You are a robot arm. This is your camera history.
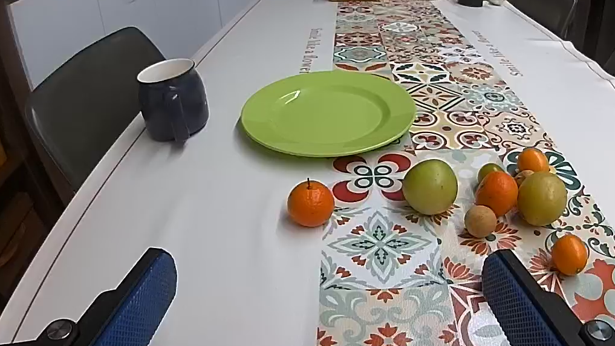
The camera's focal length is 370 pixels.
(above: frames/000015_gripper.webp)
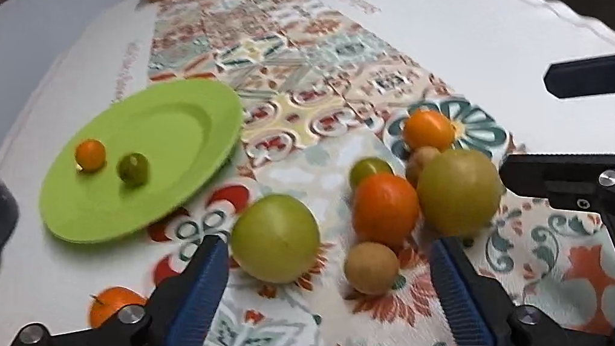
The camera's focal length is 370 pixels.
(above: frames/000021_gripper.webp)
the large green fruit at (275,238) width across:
1.9 inches
